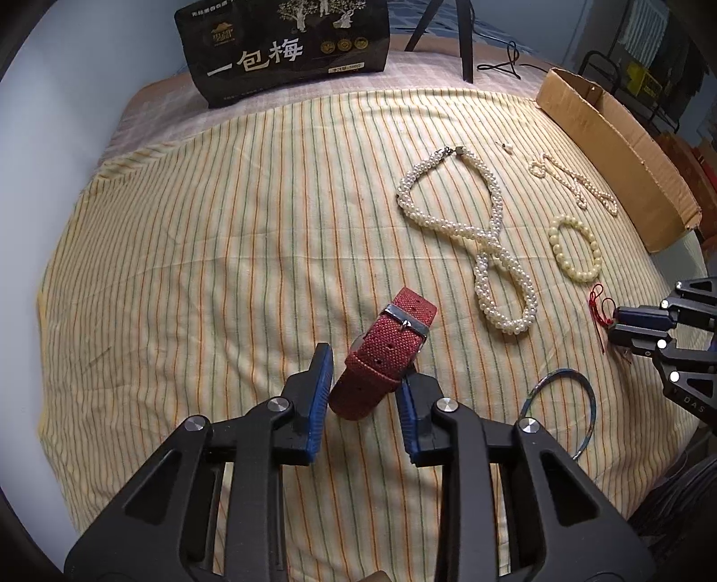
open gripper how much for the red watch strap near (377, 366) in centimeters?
Somewhere near 1.8 cm.
